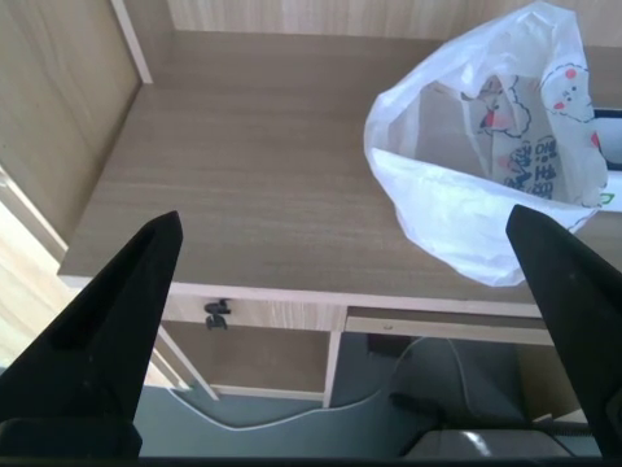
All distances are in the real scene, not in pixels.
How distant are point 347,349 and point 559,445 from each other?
54.3 centimetres

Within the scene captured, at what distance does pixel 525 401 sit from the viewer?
1.064 metres

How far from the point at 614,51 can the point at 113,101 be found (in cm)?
78.8

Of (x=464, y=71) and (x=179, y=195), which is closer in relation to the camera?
(x=179, y=195)

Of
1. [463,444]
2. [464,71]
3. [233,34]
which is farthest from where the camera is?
[463,444]

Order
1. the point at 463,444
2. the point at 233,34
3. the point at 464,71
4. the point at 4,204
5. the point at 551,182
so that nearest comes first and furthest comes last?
the point at 4,204 < the point at 551,182 < the point at 464,71 < the point at 233,34 < the point at 463,444

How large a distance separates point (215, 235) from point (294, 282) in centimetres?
10.9

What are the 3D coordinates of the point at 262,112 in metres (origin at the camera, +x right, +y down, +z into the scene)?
(-0.068, -0.171, 0.609)

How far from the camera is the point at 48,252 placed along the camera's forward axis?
502mm

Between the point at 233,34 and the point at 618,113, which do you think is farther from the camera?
the point at 233,34

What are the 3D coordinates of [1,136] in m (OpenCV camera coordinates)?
(-0.296, -0.093, 0.406)

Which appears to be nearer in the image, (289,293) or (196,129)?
(289,293)

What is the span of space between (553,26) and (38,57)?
0.575 meters

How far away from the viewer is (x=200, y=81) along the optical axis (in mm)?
648

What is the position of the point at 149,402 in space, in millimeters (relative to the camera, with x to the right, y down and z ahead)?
(-402, 424, 1059)

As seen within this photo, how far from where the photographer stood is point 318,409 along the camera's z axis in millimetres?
1051

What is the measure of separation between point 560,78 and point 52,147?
594 millimetres

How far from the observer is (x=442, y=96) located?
23.20 inches

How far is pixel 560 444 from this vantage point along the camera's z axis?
1019 mm

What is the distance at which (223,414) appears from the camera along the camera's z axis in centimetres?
104.4

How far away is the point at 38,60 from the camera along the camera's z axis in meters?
0.442

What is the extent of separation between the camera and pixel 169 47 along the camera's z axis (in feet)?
2.278

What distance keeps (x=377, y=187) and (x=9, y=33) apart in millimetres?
413
